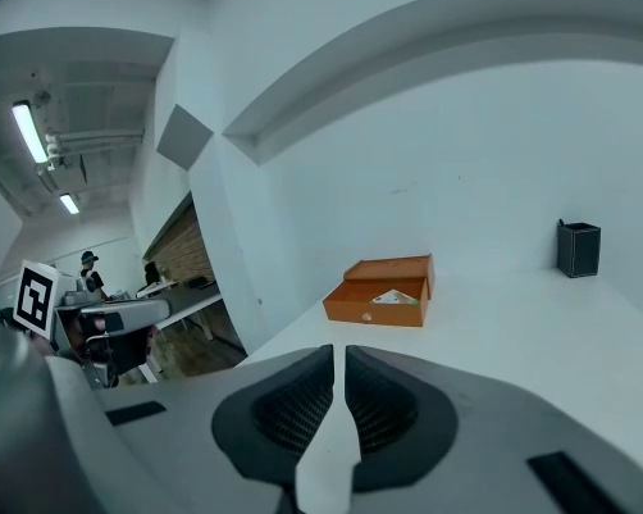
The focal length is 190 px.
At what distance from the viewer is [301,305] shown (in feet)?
3.576

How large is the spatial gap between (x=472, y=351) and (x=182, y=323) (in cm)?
450.9

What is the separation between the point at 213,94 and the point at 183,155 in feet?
1.294

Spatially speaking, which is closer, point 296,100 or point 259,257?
point 296,100

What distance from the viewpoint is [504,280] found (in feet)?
1.461

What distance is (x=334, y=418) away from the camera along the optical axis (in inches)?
10.43

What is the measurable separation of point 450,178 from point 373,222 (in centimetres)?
30.4

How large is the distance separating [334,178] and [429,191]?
1.171 ft

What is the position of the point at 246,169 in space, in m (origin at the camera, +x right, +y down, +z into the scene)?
(-0.377, -0.427, 0.880)

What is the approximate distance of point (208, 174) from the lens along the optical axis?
0.885m

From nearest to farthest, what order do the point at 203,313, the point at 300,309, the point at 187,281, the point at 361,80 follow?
the point at 361,80, the point at 300,309, the point at 187,281, the point at 203,313

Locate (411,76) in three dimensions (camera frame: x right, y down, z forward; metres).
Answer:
(0.281, -0.582, 0.436)

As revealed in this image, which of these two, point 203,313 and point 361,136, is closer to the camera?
point 361,136

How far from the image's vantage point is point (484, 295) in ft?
1.381

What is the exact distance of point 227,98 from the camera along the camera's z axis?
0.676m

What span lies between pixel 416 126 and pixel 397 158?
0.401 feet

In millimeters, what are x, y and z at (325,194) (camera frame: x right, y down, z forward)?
(17, -257, 765)

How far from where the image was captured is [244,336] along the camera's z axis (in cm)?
123.0

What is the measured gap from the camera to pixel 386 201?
2.097 ft

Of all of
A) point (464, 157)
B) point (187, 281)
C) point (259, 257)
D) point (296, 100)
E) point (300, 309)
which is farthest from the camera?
point (187, 281)

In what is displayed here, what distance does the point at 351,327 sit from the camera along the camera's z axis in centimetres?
49.3

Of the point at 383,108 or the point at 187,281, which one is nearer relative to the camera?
the point at 383,108

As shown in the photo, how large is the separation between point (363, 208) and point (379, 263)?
21.6cm
